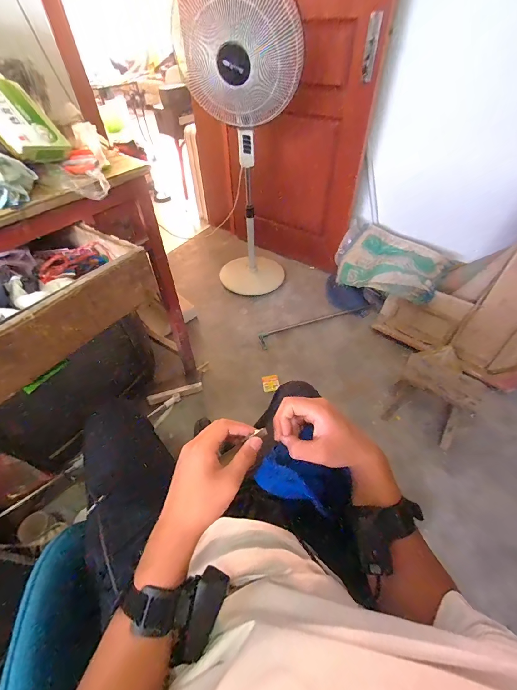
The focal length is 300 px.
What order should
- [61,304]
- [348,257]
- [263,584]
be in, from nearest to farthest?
[263,584] < [61,304] < [348,257]

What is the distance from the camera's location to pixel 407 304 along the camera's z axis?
4.404ft

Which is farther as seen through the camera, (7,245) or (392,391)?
(392,391)

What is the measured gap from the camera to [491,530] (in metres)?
0.910

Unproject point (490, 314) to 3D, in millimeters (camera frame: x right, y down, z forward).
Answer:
(934, -122, 1200)

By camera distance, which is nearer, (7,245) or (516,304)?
(7,245)

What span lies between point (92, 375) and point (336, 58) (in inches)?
58.97

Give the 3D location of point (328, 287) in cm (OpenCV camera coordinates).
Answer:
(40.2, -32.7, 170.7)

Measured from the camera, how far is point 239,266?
5.647 feet

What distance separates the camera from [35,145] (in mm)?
592

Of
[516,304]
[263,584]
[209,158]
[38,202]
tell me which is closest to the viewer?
[263,584]

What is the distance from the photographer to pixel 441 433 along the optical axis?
1.057 meters

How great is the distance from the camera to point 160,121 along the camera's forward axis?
2.244 m

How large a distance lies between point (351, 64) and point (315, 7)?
9.57 inches

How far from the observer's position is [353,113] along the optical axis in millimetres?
1192

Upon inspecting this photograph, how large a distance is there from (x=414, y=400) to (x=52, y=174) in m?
1.245

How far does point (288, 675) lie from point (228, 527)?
212 mm

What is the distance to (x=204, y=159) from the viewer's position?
6.091 feet

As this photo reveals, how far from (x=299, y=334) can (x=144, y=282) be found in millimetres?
907

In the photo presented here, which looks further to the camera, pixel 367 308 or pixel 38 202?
pixel 367 308

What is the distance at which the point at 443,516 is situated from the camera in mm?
949

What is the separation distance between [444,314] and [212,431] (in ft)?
4.161

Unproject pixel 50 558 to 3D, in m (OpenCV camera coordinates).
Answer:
(-0.306, 0.314, 0.438)
